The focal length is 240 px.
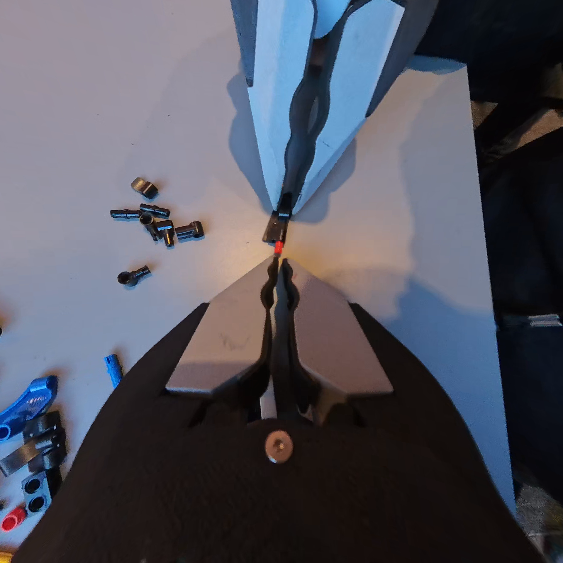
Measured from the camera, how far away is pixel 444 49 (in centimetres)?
20.6

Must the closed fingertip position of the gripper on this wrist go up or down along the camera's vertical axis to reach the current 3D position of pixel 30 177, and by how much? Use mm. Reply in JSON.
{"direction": "up", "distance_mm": 46}

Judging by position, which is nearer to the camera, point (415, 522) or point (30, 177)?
point (415, 522)

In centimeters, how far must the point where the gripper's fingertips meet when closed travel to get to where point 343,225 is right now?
5.3

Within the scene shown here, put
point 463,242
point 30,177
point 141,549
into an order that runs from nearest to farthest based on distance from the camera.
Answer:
point 141,549 < point 30,177 < point 463,242

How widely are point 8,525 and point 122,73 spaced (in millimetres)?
259

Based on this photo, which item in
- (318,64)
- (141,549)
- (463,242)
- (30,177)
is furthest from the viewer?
(463,242)

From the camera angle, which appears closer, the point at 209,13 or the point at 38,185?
the point at 38,185

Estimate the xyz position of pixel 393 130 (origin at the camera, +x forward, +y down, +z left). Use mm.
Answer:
(190, -122, -90)

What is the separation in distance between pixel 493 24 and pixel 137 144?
292 mm

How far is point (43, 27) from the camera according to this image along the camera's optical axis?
0.518ft

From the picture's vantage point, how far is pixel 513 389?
0.602ft

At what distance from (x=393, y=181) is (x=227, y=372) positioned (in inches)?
7.23

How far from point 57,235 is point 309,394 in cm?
16.4

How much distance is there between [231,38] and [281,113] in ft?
0.401

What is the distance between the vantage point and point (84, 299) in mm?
133

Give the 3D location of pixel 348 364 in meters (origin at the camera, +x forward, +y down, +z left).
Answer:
(0.072, 0.025, -0.020)

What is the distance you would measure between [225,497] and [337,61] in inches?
6.37

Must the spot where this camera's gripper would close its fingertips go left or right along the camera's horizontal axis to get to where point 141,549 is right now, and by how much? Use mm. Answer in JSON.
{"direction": "left", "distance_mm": 22}

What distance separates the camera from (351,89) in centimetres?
11.7

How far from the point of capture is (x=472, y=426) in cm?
15.5

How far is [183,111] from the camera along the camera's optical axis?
0.164 meters

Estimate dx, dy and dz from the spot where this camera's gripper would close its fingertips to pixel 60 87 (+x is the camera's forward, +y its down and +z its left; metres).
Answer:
(0.000, -0.111, 0.142)

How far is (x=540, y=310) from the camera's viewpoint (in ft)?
0.554

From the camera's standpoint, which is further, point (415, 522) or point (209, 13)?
point (209, 13)

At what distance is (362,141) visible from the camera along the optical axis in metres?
0.184

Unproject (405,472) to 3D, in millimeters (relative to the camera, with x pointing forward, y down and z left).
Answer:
(46, 37, -24)
